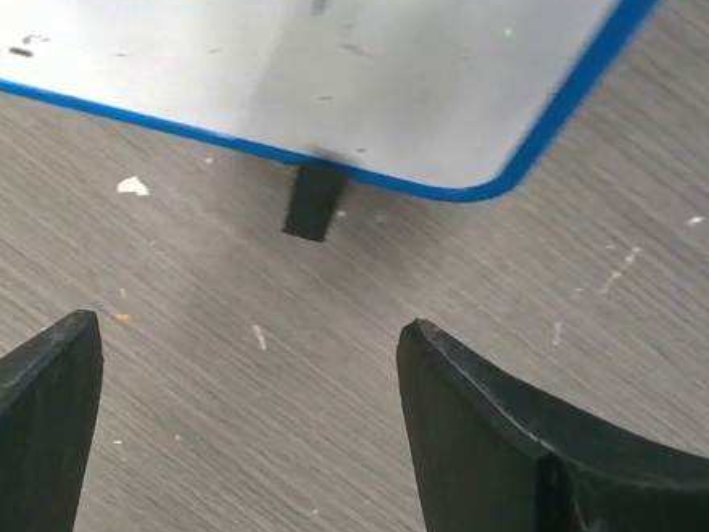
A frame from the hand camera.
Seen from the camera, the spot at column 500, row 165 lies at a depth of 19 centimeters.
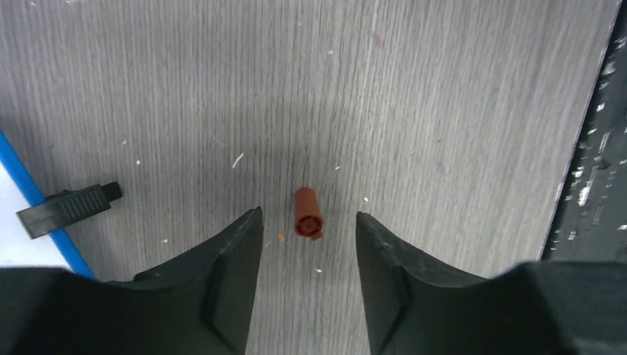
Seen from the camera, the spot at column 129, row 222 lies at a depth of 17 centimeters.
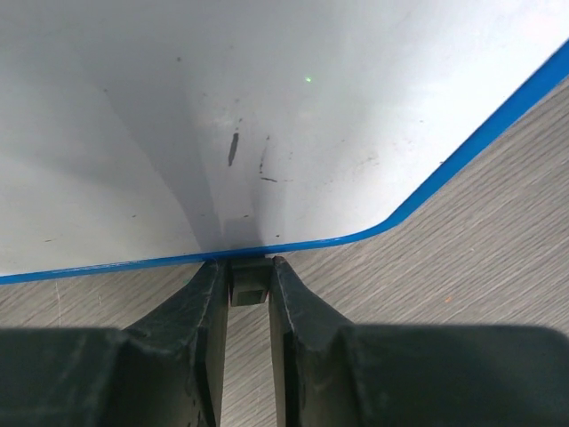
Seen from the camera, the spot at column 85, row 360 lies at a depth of 3 centimeters.
